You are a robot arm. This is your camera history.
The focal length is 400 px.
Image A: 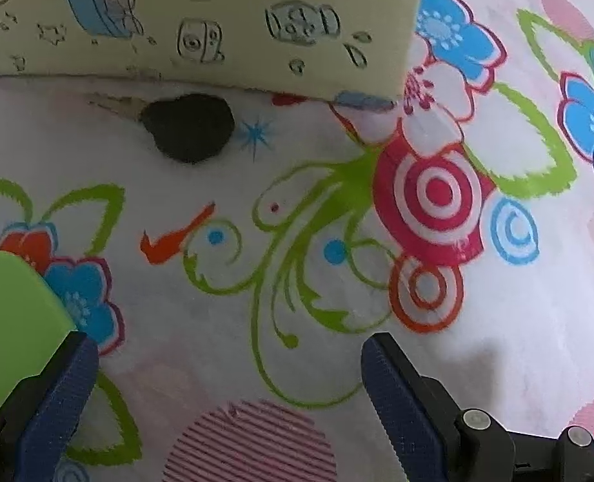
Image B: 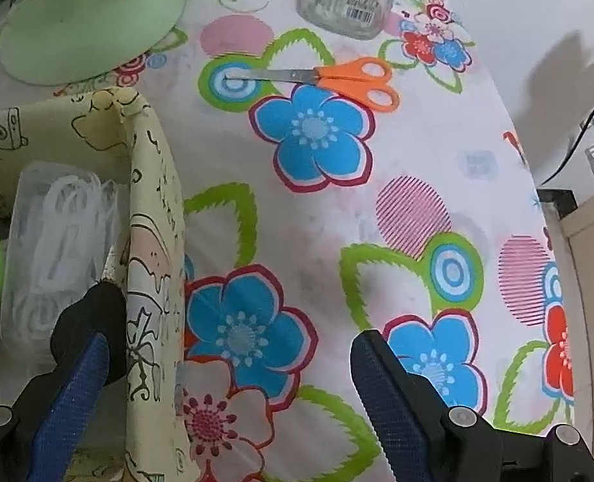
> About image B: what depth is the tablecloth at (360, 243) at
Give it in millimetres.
The camera sees the tablecloth at (360, 243) at a depth of 233mm.
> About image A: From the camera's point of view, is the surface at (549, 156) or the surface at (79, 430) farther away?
Of the two, the surface at (79, 430) and the surface at (549, 156), the farther is the surface at (549, 156).
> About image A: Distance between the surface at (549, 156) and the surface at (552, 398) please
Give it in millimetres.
The distance separating the surface at (549, 156) and the surface at (552, 398) is roughly 105mm.
